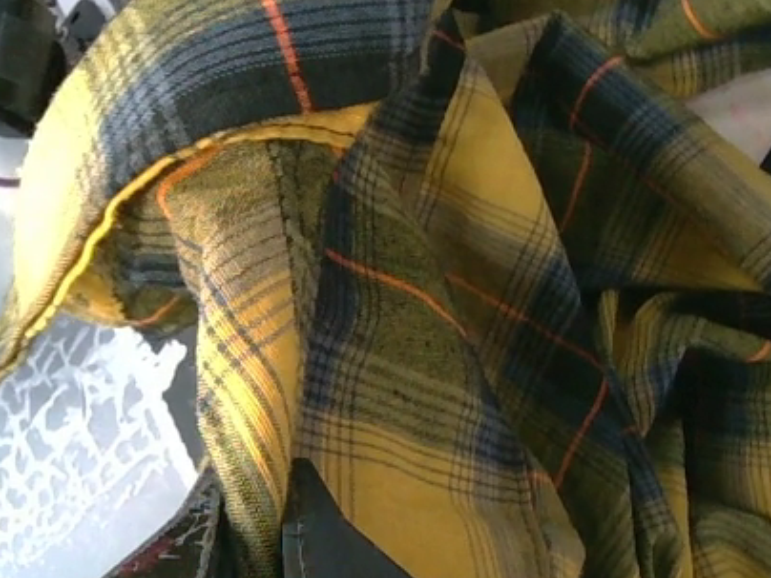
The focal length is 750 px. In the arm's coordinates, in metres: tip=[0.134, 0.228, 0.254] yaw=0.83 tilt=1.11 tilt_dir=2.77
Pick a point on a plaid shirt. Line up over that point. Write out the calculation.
Plaid shirt: pixel (569, 351)
Where the gripper would land: (571, 452)
Gap right in the image: about 0.021 m
Gap up in the image: about 0.036 m
Image right, in the arm's axes = (cos(yaw), sin(yaw)) = (cos(0.83), sin(0.83)) = (0.675, 0.738)
Image up, in the arm's axes = (-sin(yaw), cos(yaw)) = (-0.738, 0.675)
Move = gap right * image right + gap up * image up = 0.021 * (0.675, 0.738) + 0.036 * (-0.738, 0.675) = (-0.012, 0.040) m
Target = tip + move = (0.134, 0.228) + (-0.012, 0.040) = (0.122, 0.268) m
Distance to move = sqrt((-0.012)^2 + 0.040^2) = 0.042 m
Lined up before moving (within 0.02 m)? 0.042 >= 0.02, so no
